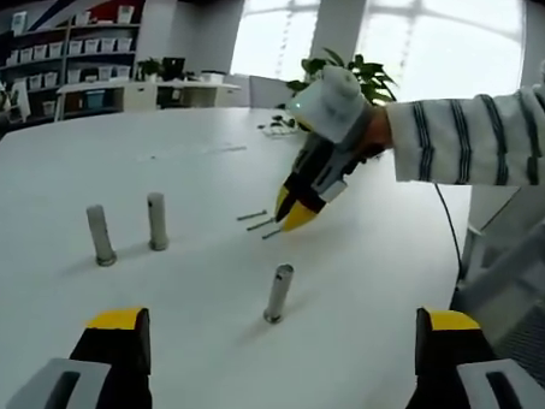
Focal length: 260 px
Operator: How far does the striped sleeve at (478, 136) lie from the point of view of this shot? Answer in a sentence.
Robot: Relative to the camera, the striped sleeve at (478, 136) sits at a depth of 20.9 cm.
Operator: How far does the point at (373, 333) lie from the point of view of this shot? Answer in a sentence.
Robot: Relative to the camera, the point at (373, 333) sits at a depth of 21.8 cm.
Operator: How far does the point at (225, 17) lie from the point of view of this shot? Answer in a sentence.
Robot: Relative to the camera, the point at (225, 17) sits at a depth of 382.4 cm.
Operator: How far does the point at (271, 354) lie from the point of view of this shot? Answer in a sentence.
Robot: Relative to the camera, the point at (271, 354) sits at a depth of 18.8 cm.
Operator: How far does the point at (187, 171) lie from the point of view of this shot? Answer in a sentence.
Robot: Relative to the camera, the point at (187, 171) sits at a depth of 47.4 cm.
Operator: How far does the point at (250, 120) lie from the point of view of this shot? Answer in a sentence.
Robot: Relative to the camera, the point at (250, 120) sits at a depth of 102.2 cm.
